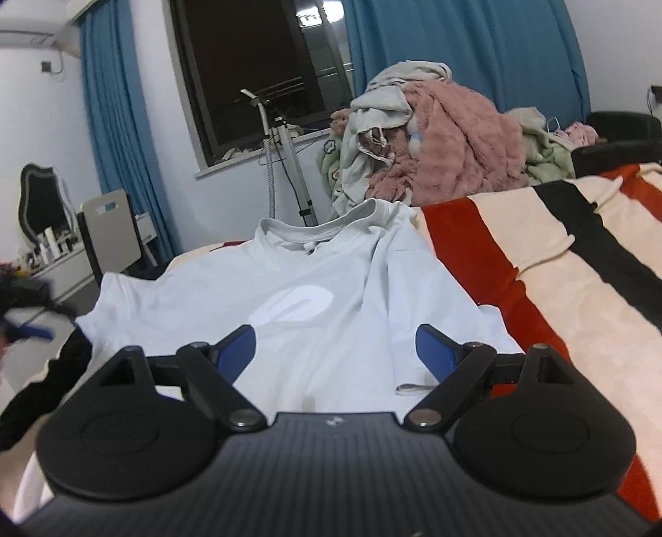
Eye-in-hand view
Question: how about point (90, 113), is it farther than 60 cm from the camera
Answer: yes

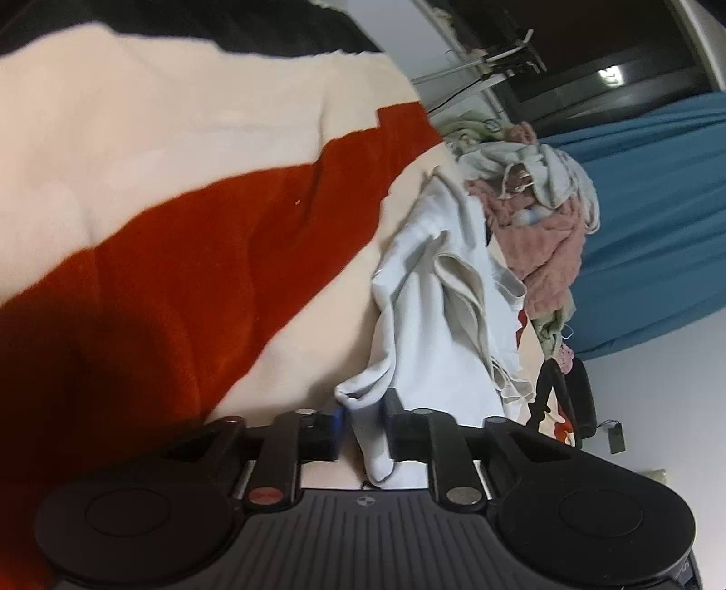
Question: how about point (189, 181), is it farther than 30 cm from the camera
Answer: no

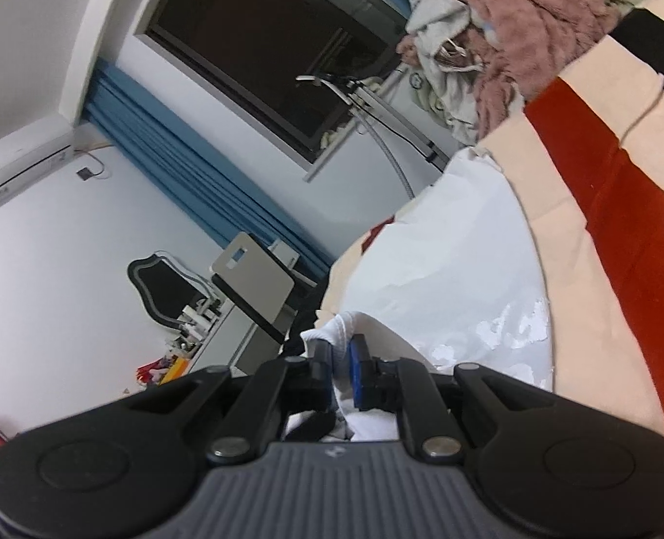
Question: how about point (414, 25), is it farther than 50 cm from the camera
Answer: yes

